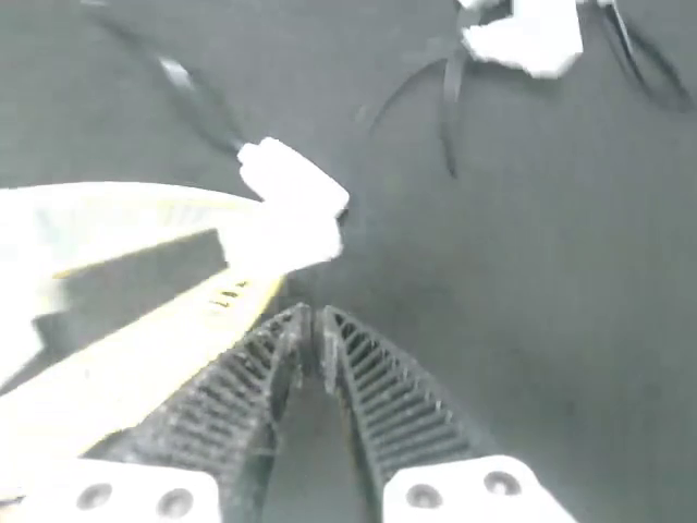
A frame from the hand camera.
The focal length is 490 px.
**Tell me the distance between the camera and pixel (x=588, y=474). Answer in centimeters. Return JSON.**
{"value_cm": 28.2}

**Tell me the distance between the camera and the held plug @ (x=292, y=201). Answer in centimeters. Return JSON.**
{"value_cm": 27.2}

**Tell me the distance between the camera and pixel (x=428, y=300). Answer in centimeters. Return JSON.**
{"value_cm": 28.8}

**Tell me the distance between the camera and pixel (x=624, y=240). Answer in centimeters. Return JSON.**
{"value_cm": 30.4}

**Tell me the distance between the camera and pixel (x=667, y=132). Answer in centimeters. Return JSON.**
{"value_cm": 31.6}

